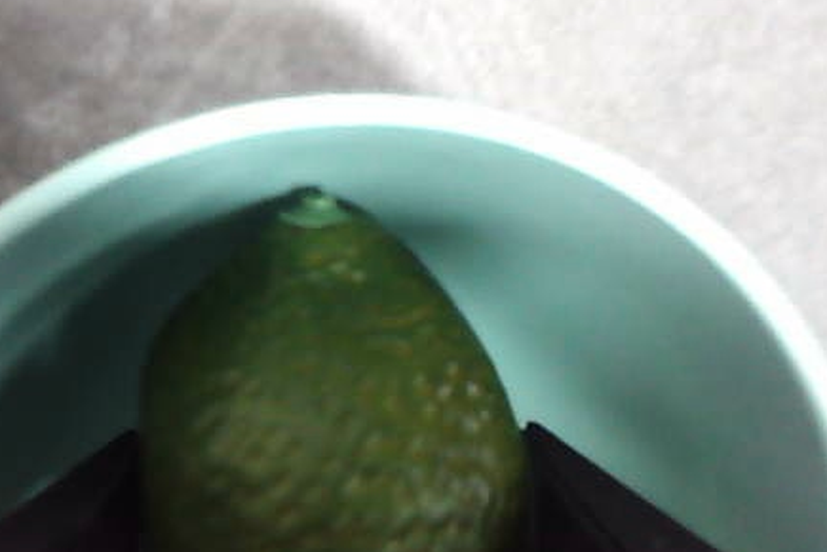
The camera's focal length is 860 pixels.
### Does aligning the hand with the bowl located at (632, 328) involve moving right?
Yes

